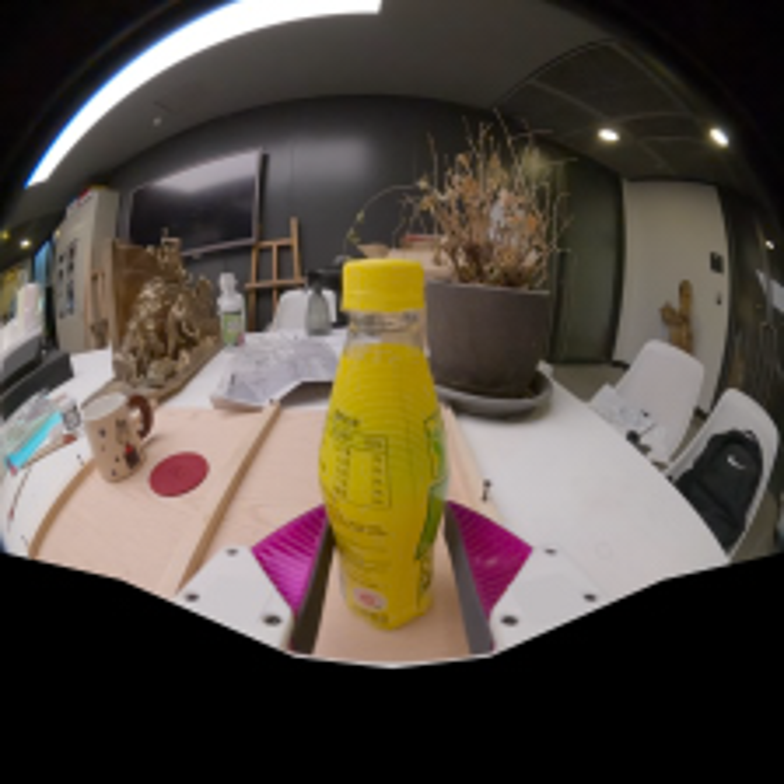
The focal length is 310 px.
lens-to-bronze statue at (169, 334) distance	597 mm
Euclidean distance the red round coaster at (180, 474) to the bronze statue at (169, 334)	475 mm
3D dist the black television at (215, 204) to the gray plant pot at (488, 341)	2627 mm
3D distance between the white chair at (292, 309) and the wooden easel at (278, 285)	704 mm
